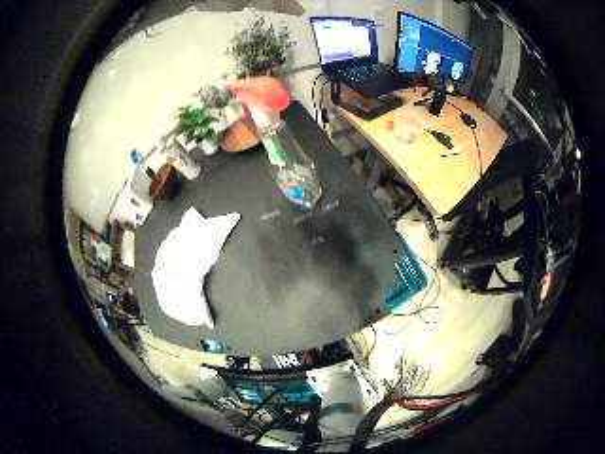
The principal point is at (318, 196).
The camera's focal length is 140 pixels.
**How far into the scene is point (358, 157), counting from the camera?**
129.6 cm

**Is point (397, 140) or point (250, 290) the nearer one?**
point (250, 290)

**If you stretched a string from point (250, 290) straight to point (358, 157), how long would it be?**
127.7 cm

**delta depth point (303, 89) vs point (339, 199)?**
30.1 cm

